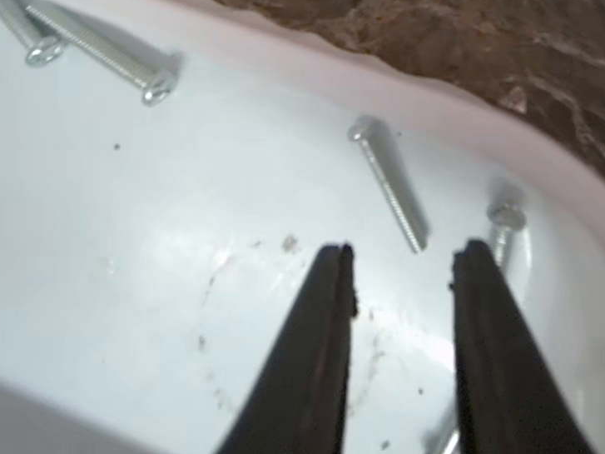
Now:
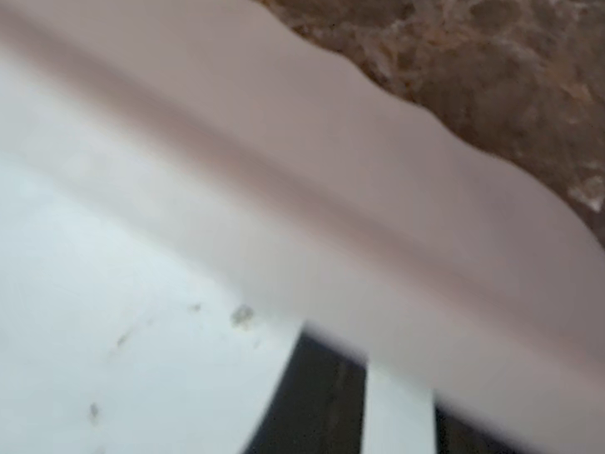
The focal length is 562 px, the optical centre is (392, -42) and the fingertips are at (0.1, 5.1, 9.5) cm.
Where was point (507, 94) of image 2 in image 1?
[437, 42]
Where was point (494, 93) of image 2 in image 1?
[428, 43]
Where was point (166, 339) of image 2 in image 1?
[241, 273]
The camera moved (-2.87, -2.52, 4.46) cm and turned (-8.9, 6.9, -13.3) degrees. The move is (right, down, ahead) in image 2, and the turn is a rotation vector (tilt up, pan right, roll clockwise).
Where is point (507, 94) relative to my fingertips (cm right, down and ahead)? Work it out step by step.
Match in image 1: (437, 42)
Lens distortion: small
With the camera's turn undone = (437, 42) rotated by (8.9, -6.9, 13.3) degrees = (359, -45)
Disparity in x = 359 - 507 = -148 px
Pixels from centre = 359 - 392 = -33 px
Depth = (focal length * move right - pixels from centre * move ahead) / disparity = (562 * (-2.87) - (-33) * 4.46) / (-148) = (-1612.94 - (-147.18)) / (-148) = -1465.76 / (-148) = 9.9 cm
Right of the camera ~ 2.0 cm
Down from the camera ~ 2.2 cm
From the fingertips = (right, down, depth) - fingertips = (2.0, 2.2, 9.9) - (0.1, 5.1, 9.5) = (1.9, -2.9, 0.4) cm
Would closing now pinch that exact spot? no
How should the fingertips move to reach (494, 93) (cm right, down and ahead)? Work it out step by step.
Match in image 1: (428, 43)
Lens distortion: small
With the camera's turn undone = (428, 43) rotated by (8.9, -6.9, 13.3) degrees = (350, -46)
Disparity in x = 350 - 494 = -144 px
Pixels from centre = 350 - 392 = -42 px
Depth = (focal length * move right - pixels from centre * move ahead) / disparity = (562 * (-2.87) - (-42) * 4.46) / (-144) = (-1612.94 - (-187.32)) / (-144) = -1425.62 / (-144) = 9.9 cm
Right of the camera ~ 1.8 cm
Down from the camera ~ 2.2 cm
From the fingertips = (right, down, depth) - fingertips = (1.8, 2.2, 9.9) - (0.1, 5.1, 9.5) = (1.7, -2.9, 0.4) cm
Would closing now pinch that exact spot? no
